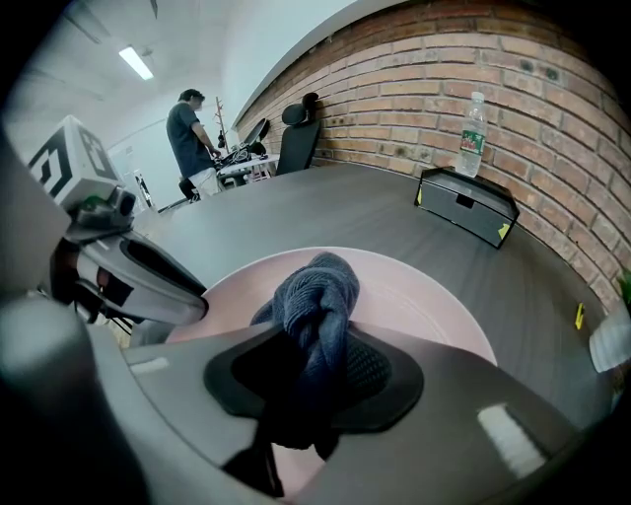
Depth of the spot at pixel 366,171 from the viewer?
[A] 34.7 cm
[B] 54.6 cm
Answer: B
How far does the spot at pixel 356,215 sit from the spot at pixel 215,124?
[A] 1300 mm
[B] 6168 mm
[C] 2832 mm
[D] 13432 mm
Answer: C
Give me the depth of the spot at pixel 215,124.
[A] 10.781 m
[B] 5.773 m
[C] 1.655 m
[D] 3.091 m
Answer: C
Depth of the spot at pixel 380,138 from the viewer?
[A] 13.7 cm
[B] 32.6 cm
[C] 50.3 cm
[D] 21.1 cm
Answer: C
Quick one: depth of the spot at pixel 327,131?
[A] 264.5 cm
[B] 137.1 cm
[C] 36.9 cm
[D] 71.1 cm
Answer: D
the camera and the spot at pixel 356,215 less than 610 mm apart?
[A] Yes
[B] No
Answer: A
